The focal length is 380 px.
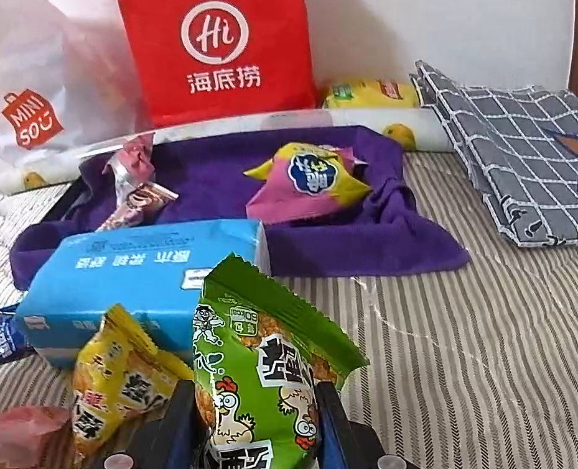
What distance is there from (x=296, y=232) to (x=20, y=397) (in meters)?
0.23

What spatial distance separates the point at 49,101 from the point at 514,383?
0.59m

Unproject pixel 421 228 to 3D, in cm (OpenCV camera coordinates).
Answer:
(9.7, -0.7, 27.2)

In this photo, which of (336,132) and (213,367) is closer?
(213,367)

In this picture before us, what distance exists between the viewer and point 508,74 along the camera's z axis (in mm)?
518

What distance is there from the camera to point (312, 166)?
11.71 inches

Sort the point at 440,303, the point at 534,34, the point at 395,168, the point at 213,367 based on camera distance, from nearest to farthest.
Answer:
the point at 213,367, the point at 440,303, the point at 395,168, the point at 534,34

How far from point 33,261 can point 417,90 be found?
0.52 meters

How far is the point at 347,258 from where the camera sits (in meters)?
0.27

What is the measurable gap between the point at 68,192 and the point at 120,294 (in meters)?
0.25

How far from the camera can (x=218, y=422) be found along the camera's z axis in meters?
0.09

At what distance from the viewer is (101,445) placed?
0.17 m

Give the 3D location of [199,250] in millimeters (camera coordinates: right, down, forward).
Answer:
(-52, 9, 218)

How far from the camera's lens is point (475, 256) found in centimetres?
28.6

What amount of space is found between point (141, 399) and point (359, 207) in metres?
0.22

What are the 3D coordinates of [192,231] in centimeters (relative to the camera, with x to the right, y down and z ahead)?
(-6.0, -0.3, 23.6)

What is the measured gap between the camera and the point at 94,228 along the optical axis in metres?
0.36

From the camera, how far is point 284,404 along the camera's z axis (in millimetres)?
94

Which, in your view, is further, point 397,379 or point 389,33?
point 389,33

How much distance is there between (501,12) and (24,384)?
73.7cm

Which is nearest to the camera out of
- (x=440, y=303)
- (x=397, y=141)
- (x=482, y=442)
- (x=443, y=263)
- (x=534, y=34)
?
(x=482, y=442)

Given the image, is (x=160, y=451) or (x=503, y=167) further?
(x=503, y=167)

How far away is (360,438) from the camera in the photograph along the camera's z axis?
8.2 cm
